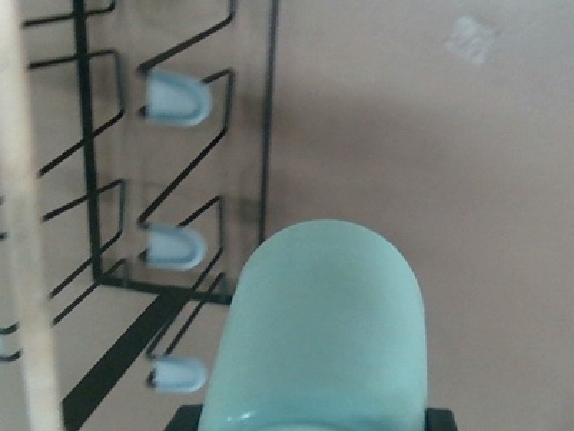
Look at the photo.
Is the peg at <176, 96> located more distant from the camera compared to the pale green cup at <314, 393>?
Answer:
yes
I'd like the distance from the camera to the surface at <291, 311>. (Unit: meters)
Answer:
around 0.148m
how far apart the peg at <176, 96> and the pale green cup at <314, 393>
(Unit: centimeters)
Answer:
around 15.1cm
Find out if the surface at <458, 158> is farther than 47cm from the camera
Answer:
no
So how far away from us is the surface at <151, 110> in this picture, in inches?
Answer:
around 9.3in
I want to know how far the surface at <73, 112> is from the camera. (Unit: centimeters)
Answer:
around 41.0cm
